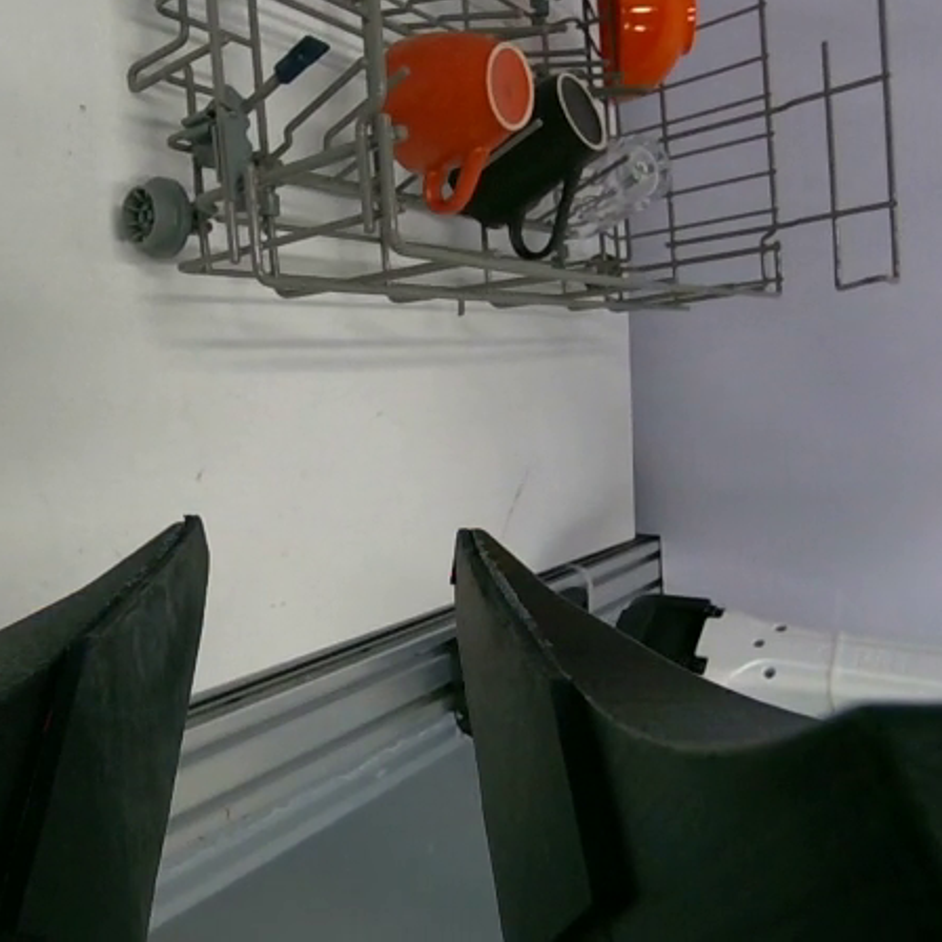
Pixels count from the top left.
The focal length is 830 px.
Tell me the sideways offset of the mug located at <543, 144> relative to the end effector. Right: 11 cm
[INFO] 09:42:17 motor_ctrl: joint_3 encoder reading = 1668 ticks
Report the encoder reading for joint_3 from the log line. The joint_3 encoder reading is 1668 ticks.
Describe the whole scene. A grey wire dish rack holding an orange mug, a black mug, a clear glass item and another shiny orange dish sits on a white surface. Two dark gripper fingers reach in from the bottom, with a metal rail running along the edge of the surface and a white piece of equipment at the lower right.
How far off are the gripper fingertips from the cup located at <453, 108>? 28 cm
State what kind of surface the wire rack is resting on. The rack is resting on a plain white surface with a few small marks.
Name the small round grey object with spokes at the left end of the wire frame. A plastic wheel
